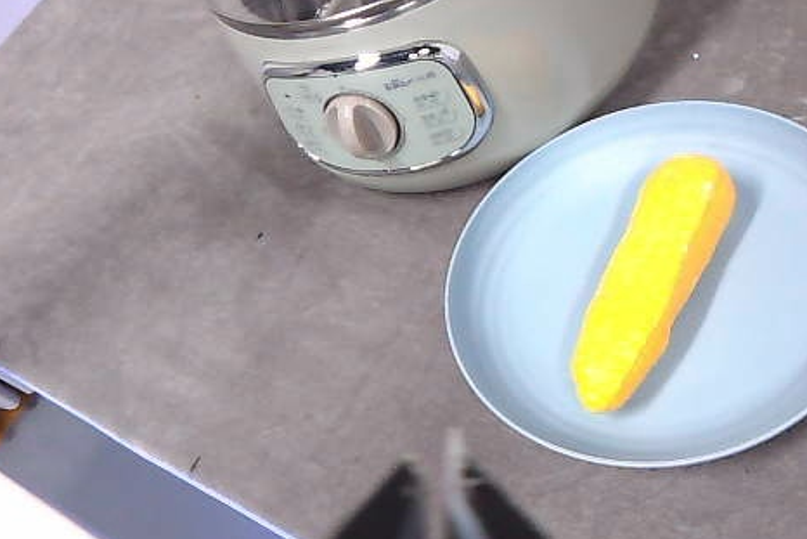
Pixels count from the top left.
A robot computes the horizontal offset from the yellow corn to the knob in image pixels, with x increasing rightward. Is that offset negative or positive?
negative
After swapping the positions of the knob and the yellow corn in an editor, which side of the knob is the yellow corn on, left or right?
left
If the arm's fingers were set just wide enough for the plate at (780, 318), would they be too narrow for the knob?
no
